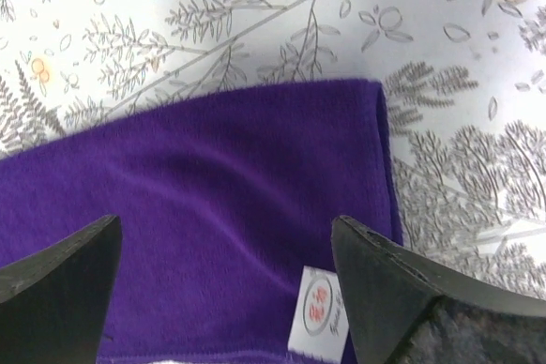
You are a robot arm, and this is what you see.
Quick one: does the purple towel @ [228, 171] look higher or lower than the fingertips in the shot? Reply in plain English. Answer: The purple towel @ [228, 171] is higher in the shot.
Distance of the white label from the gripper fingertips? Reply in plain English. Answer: Something like 67 mm.
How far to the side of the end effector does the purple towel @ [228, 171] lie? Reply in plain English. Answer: Roughly 1 mm right.
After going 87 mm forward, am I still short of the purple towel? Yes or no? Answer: no
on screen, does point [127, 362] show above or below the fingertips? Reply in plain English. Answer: Point [127, 362] appears below the fingertips in the frame.
